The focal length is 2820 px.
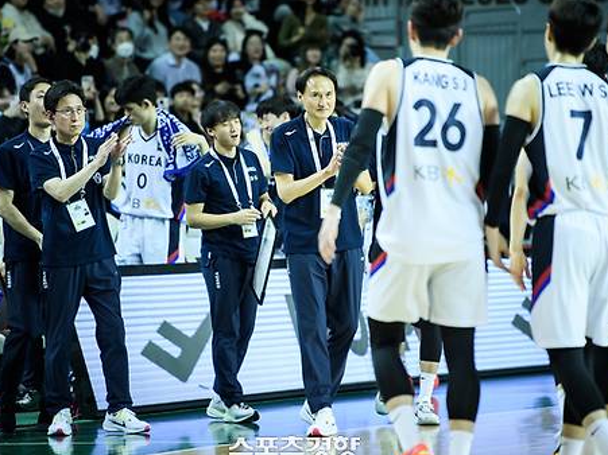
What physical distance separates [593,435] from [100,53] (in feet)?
66.6

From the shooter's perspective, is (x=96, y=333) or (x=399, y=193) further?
(x=96, y=333)

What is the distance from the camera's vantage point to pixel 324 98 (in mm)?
17291

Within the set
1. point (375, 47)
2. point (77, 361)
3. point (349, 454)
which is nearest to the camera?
point (349, 454)

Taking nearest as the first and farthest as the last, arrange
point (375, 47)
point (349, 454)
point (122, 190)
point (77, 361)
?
point (349, 454)
point (77, 361)
point (122, 190)
point (375, 47)

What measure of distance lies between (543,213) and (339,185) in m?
0.90

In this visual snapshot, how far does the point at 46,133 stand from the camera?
59.4 feet

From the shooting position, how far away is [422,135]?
39.4 feet

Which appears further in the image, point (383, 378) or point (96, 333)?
point (96, 333)

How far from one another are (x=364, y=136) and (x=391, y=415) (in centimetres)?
121

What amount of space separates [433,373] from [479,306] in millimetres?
6130

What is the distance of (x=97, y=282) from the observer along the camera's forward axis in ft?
57.9

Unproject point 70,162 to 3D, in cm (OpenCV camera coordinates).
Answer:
(-148, -41, 1782)

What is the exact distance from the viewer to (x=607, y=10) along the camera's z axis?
1573 inches

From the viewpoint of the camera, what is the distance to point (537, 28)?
3924 centimetres

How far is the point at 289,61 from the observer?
115 ft

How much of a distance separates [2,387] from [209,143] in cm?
551

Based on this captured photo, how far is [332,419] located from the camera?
657 inches

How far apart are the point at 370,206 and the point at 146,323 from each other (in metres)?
1.80

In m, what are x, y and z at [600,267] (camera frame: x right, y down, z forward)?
(1.28, 0.17, 12.17)

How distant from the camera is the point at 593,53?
14.7 metres

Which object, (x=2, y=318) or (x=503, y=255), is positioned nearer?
(x=503, y=255)

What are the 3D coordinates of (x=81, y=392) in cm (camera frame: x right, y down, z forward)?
(-154, 114, 1948)
